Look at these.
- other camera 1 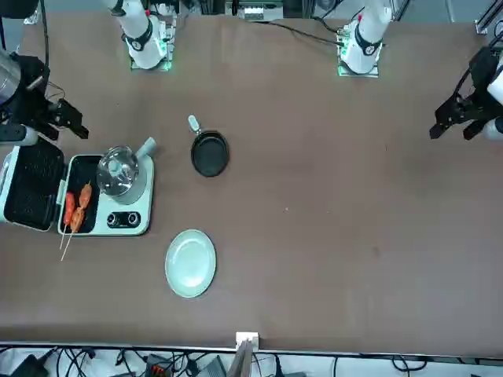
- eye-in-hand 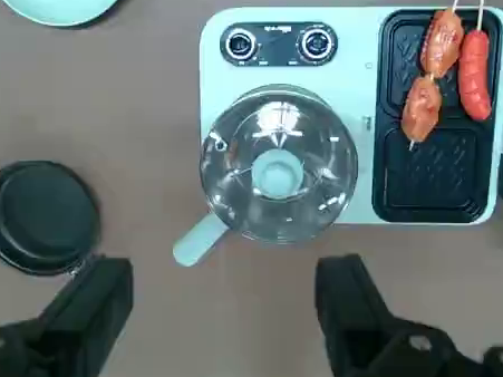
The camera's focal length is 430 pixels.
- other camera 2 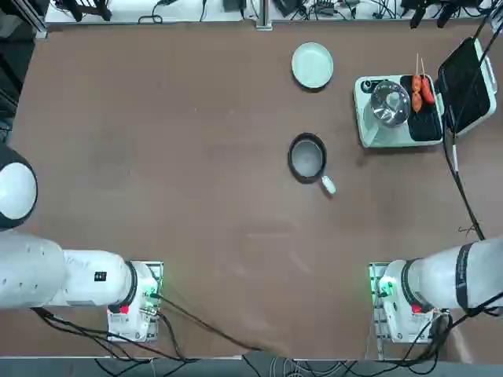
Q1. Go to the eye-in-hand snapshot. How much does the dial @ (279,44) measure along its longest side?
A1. 13.3 cm, roughly.

